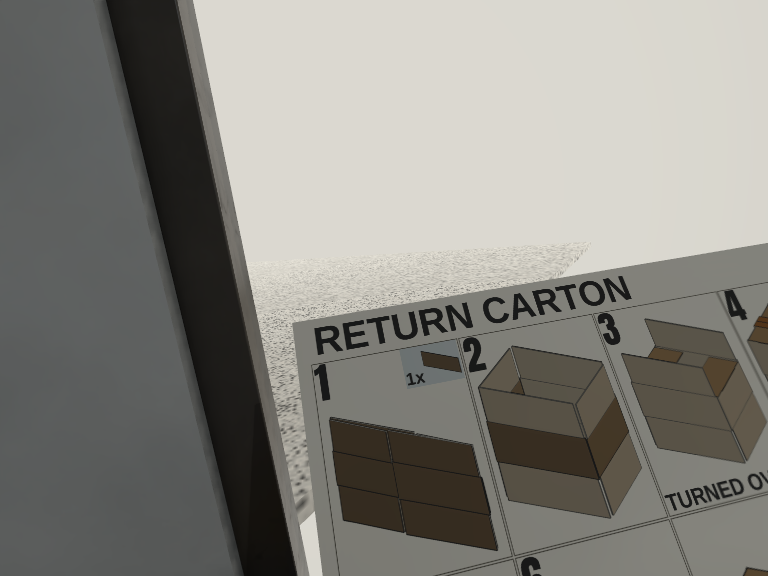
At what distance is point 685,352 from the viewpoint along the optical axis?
282 millimetres

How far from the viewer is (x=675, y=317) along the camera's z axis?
29.0 cm

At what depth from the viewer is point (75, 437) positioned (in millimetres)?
326

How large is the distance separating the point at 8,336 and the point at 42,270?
0.191 feet

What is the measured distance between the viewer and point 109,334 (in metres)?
0.32

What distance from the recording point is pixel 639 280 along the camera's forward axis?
0.30 meters

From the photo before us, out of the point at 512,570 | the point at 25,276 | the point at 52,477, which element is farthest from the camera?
the point at 52,477

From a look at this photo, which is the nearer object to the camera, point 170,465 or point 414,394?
point 414,394

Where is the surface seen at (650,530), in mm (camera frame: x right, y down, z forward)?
(161, 146, 242)

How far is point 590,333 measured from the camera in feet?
0.93

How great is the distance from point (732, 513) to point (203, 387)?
1.288 ft

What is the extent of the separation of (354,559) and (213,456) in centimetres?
19.3

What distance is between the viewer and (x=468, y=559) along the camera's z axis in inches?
9.11

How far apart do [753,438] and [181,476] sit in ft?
1.41

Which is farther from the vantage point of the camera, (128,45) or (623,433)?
(128,45)

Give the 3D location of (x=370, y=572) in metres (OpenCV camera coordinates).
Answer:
(-0.008, 0.160, 0.226)

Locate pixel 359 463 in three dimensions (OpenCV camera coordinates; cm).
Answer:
(-1.5, 10.7, 24.5)

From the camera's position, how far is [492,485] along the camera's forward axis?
0.805 ft

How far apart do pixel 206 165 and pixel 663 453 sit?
38.8cm

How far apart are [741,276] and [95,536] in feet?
1.85

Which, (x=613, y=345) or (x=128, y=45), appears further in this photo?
(x=128, y=45)

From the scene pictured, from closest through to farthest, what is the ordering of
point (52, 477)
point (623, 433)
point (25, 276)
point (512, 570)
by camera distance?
1. point (512, 570)
2. point (623, 433)
3. point (25, 276)
4. point (52, 477)

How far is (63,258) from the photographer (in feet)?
0.99
